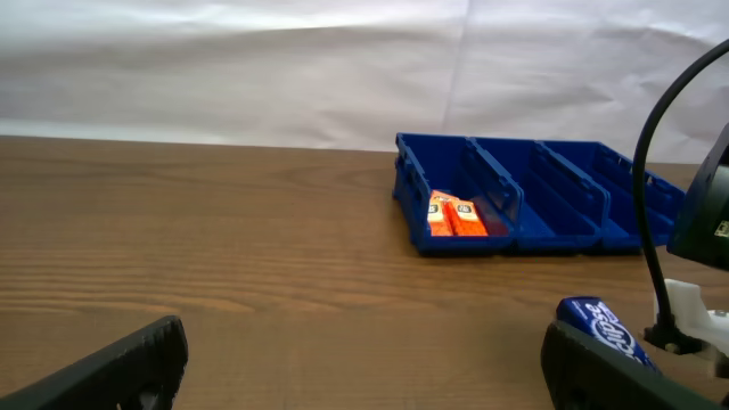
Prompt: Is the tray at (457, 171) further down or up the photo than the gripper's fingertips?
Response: up

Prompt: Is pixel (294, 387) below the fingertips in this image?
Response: yes

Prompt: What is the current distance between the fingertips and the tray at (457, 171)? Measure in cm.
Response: 42.8

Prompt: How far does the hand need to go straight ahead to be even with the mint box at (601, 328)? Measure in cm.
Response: 16.1

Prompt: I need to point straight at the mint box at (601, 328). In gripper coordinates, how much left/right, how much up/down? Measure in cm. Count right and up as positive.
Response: (18.7, -14.5)

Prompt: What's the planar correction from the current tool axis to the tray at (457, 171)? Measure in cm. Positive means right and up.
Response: (10.9, -10.6)

